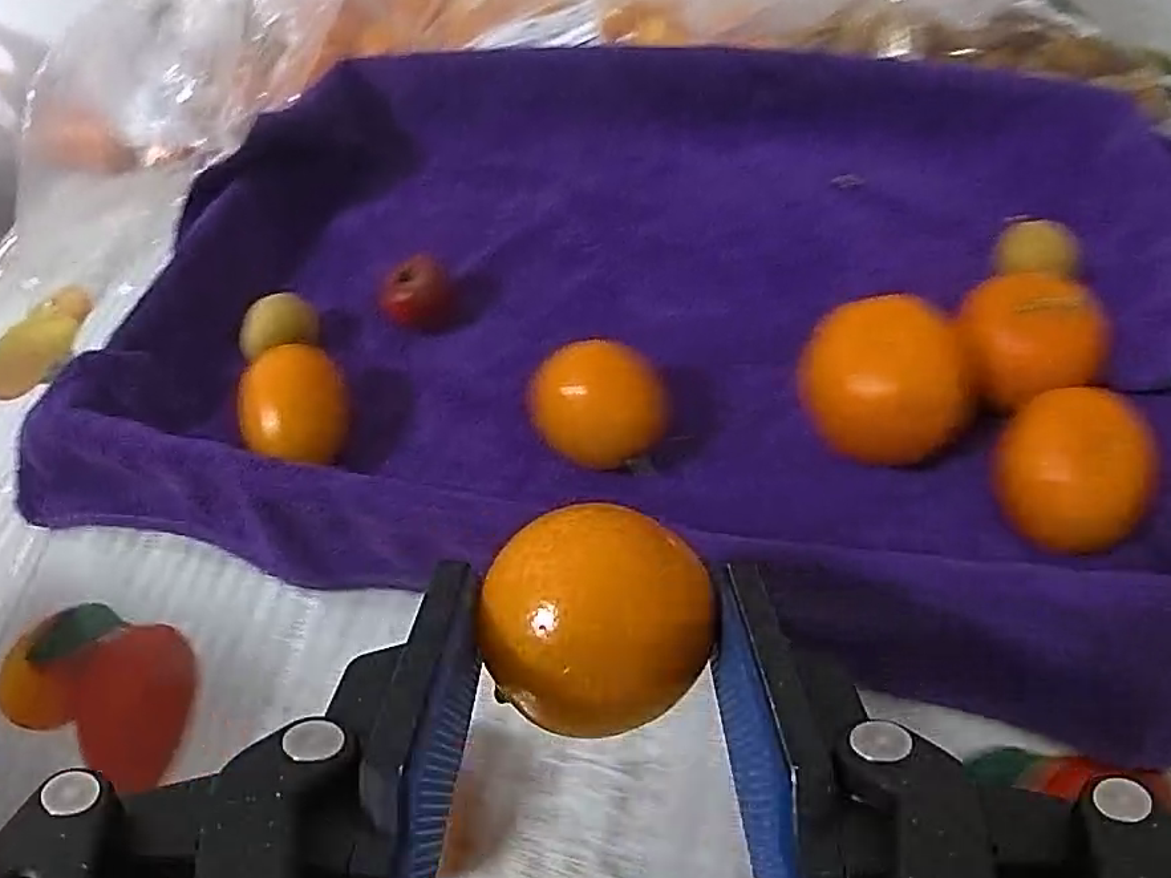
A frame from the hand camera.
Set the gripper width for the larger orange near (591, 610): how wide is it? Answer in metres. Looks like 0.032 m.
Taking depth into account, what's the distance between the larger orange near (591, 610) and the small yellow fruit near (274, 322)? Answer in metres. The distance is about 0.181 m.
